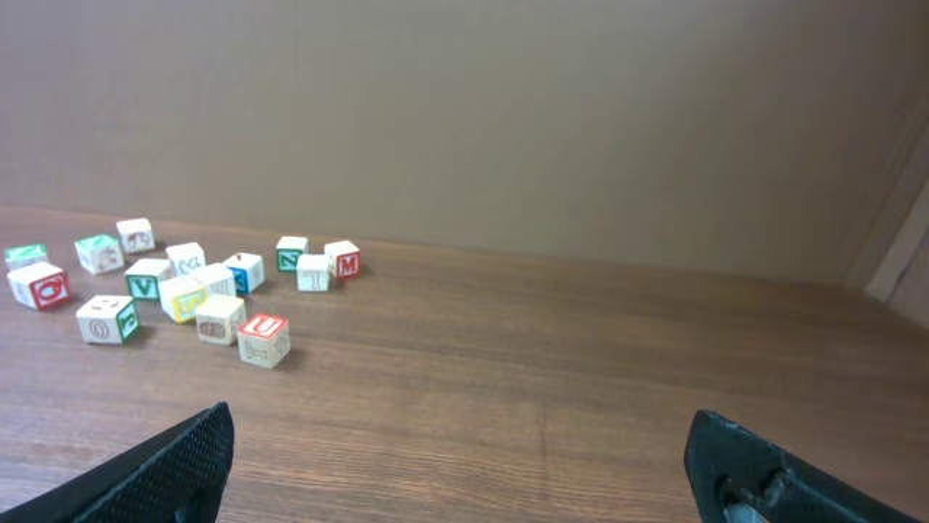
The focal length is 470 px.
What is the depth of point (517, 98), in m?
0.55
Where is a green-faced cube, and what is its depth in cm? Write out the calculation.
Pixel: (150, 270)
Edge pixels: (148, 259), (148, 299)
Size in the image = 299 - 259 = 40 px
Actual size ≈ 4.1 cm
Distance = focal length · actual size / size in the image = 470 · 4.1 / 40 = 48.2 cm
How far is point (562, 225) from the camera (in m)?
0.62
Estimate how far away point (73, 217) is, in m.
0.62
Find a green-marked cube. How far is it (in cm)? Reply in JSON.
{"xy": [26, 254], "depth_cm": 46.1}
